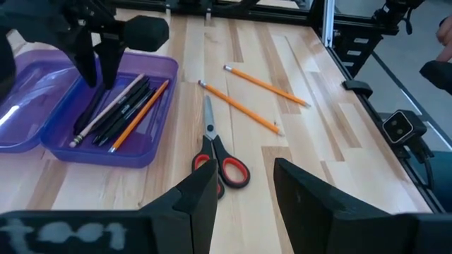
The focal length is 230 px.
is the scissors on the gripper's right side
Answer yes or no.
no

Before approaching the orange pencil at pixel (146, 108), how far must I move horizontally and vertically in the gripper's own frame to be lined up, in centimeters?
14.0 cm left; 3.7 cm down

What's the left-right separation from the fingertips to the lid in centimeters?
32.6 cm left

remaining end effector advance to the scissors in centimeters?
about 22.6 cm

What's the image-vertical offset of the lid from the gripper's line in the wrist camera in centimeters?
0.7 cm up

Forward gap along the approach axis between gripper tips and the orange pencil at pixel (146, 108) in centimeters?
about 25.6 cm

